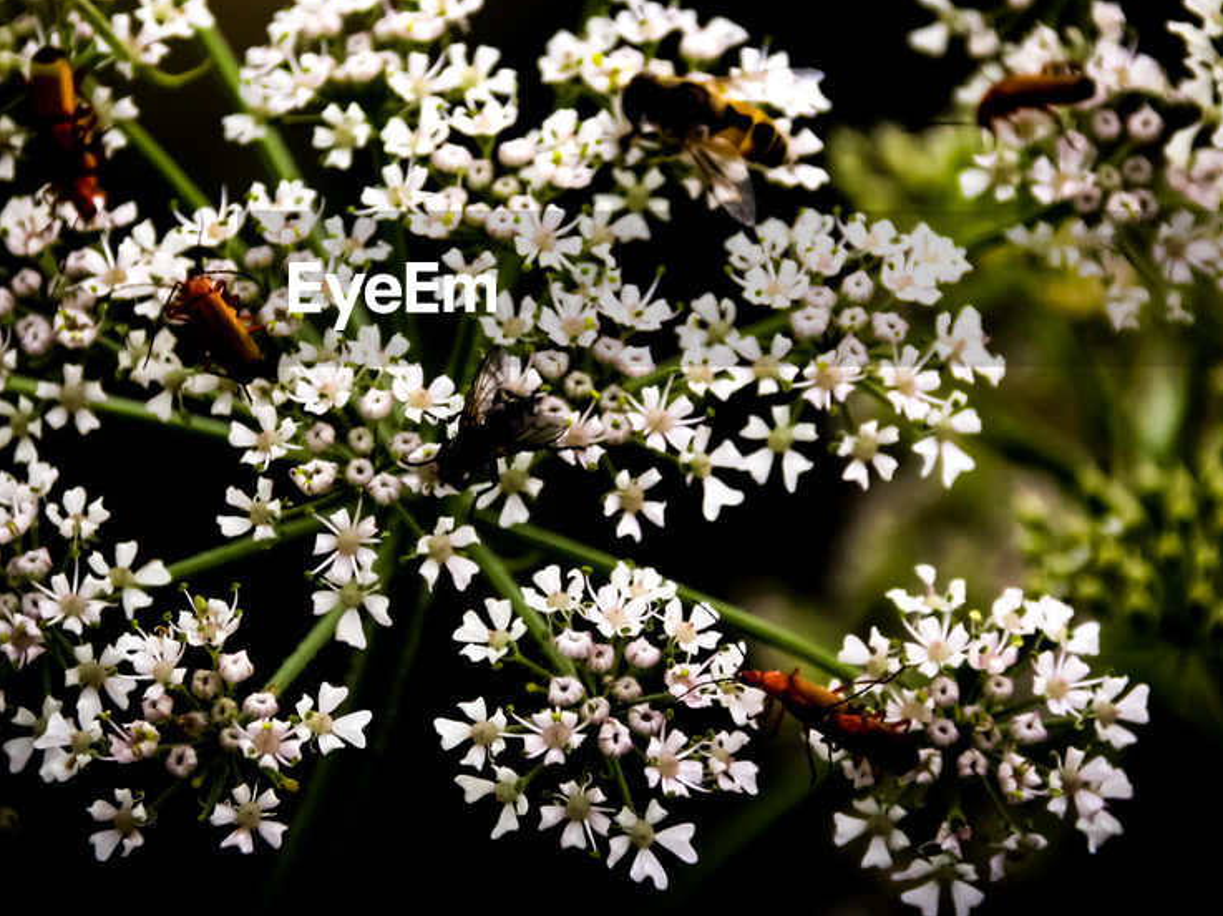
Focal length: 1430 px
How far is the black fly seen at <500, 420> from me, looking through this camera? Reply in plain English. As far as I can tell, the black fly seen at <500, 420> is 8.9 centimetres from the camera.
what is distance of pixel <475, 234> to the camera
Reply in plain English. In this image, the depth of pixel <475, 234> is roughly 9.6 centimetres.
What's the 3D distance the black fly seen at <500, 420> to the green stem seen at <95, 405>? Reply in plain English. From the black fly seen at <500, 420> to the green stem seen at <95, 405> it is 2.8 centimetres.
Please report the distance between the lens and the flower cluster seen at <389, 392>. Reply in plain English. The distance from the camera to the flower cluster seen at <389, 392> is 9.2 centimetres.
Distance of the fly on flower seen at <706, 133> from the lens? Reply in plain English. Relative to the camera, the fly on flower seen at <706, 133> sits at a depth of 9.6 centimetres.
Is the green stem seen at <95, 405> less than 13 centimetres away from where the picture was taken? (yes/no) yes
